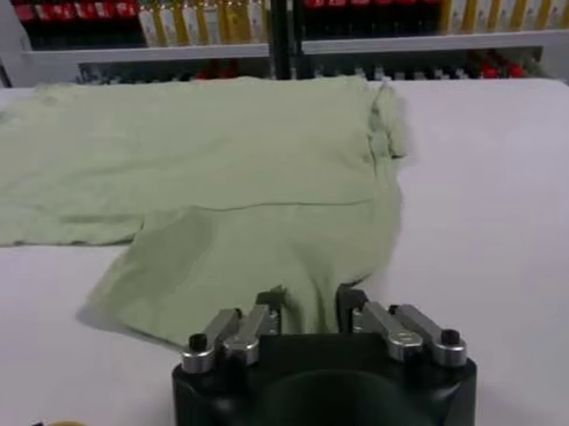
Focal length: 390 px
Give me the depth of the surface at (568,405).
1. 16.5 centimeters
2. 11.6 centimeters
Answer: 1.
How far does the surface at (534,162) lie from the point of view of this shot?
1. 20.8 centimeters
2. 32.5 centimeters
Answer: 2.
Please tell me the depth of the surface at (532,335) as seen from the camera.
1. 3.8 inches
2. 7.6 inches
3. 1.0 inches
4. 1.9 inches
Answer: 2.
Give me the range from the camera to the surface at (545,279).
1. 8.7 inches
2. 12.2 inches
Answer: 1.
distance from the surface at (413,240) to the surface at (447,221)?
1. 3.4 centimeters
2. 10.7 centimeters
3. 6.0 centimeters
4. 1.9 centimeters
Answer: 1.
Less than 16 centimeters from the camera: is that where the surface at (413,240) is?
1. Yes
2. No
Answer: 2.
